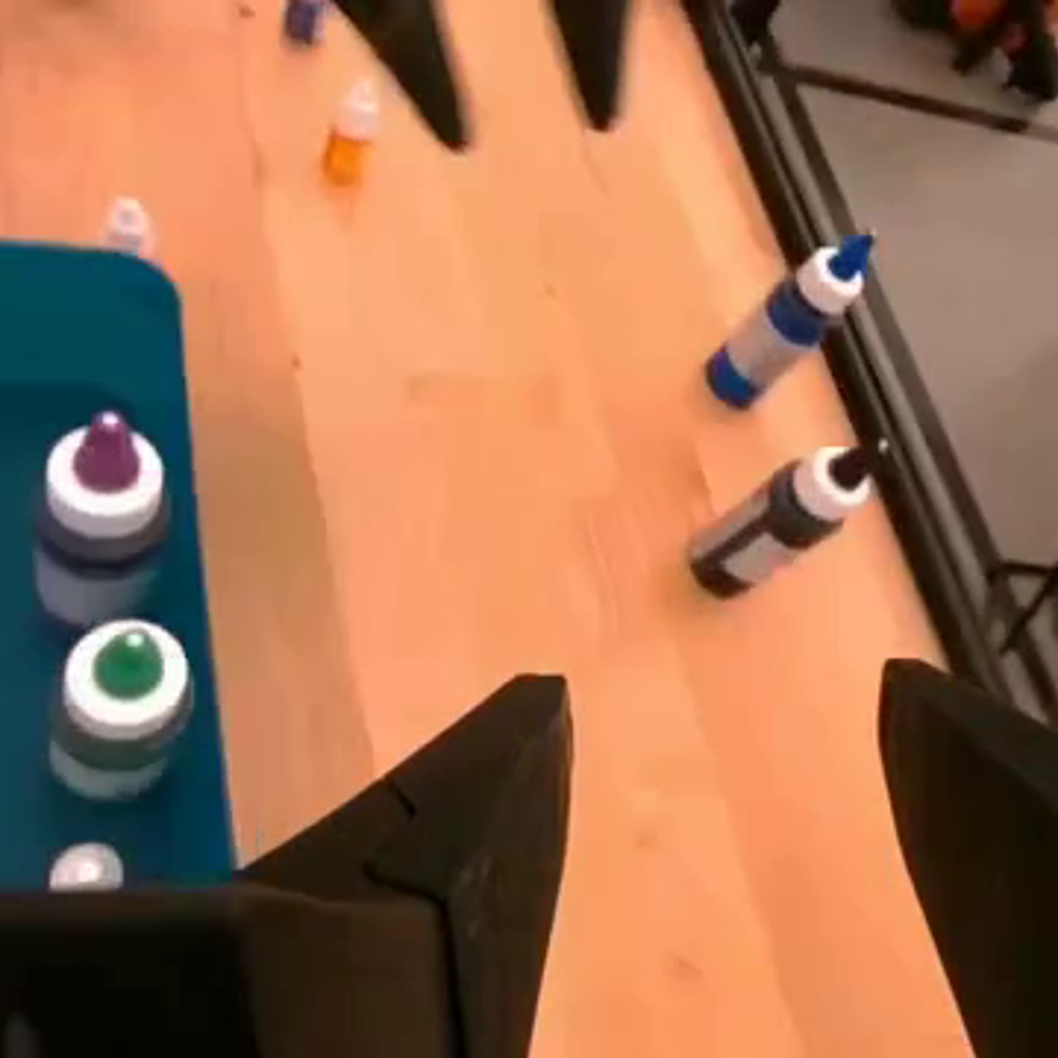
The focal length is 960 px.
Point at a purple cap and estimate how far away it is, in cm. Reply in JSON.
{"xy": [107, 465], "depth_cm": 24.7}
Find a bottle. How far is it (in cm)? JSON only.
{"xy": [780, 336], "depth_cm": 46.1}
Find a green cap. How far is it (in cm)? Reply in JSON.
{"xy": [124, 671], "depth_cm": 23.0}
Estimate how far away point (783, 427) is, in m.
0.52
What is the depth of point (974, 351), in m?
2.11
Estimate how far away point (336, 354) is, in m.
0.41
